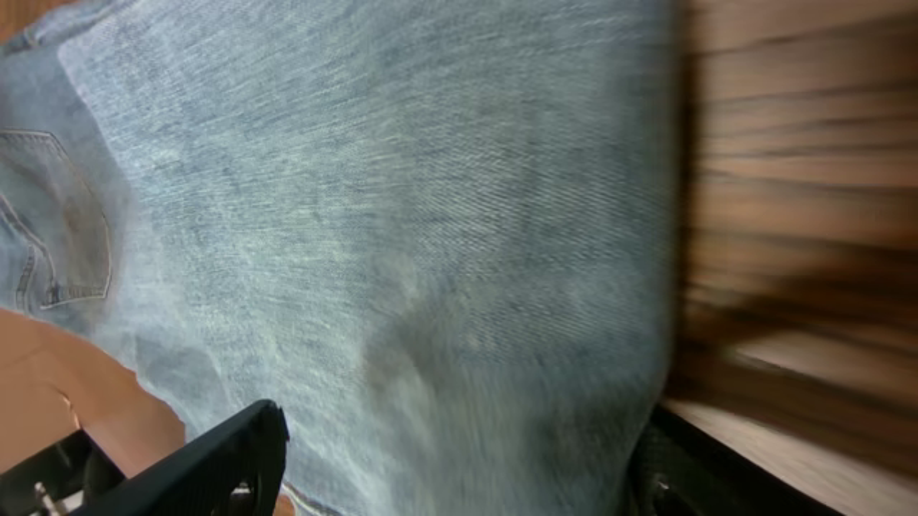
the denim at pixel (339, 188) sideways correction (mm; positive means right): -28
forward gap from the fingertips along the approach axis to the denim at pixel (339, 188) (mm): 37
the pocket at pixel (49, 205) forward distance from tips along the approach axis (mm): 250
Hand cam up/down from the tool axis for the denim at pixel (339, 188): up
